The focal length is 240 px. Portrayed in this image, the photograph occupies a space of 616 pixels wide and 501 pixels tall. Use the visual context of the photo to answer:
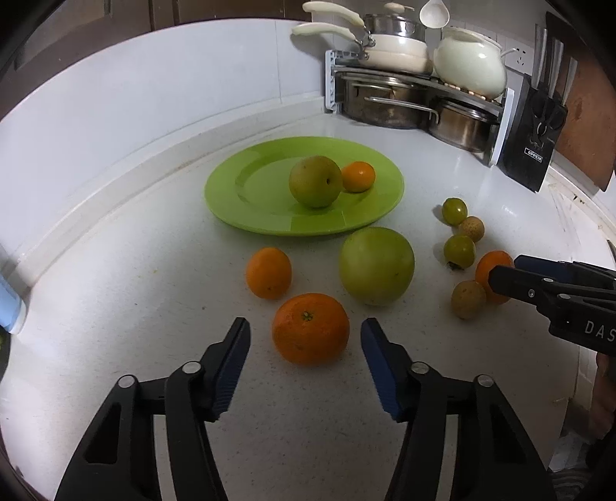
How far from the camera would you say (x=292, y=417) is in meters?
0.110

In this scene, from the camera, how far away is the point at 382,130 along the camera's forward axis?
0.416 m

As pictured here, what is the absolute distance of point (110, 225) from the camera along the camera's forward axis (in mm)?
241

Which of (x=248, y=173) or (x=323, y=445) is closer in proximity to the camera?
(x=323, y=445)

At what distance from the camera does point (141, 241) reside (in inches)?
8.42

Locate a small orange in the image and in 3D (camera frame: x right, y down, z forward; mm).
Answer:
(359, 177), at (54, -84, 222)

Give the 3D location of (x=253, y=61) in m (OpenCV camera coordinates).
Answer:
(-0.095, -0.370, 0.312)

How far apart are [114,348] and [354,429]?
181mm

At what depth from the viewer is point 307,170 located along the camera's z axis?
0.192 m

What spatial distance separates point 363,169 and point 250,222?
12.5 centimetres

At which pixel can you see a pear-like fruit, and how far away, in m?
(316, 182), 0.192 m

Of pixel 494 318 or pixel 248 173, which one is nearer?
pixel 494 318

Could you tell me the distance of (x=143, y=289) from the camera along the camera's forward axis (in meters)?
0.171

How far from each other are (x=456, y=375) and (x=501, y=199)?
0.952ft

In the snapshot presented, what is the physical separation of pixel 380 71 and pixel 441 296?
17.67 inches

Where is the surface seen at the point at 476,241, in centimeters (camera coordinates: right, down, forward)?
(16.6, -1.9, 18.4)

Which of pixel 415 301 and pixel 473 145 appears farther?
pixel 473 145

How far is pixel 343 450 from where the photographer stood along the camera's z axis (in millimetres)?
95

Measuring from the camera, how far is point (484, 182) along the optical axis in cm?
28.2

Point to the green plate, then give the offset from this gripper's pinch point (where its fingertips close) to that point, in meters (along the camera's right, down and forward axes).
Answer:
(246, 192), offset (-0.065, -0.110, 0.116)
